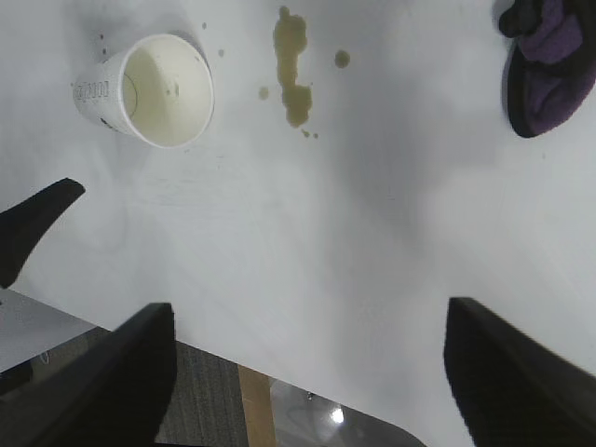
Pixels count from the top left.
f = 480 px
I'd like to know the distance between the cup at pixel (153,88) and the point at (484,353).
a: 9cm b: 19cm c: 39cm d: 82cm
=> c: 39cm
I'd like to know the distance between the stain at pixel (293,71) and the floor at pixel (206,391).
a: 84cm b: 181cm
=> b: 181cm
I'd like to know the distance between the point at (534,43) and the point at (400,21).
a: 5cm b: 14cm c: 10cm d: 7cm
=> c: 10cm
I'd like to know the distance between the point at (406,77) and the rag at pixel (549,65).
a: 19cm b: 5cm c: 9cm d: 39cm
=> c: 9cm
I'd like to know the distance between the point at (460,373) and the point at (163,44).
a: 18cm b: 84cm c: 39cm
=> c: 39cm
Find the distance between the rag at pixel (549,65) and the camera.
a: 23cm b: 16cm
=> a: 23cm
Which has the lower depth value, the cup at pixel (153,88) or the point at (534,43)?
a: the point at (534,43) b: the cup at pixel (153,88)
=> a: the point at (534,43)
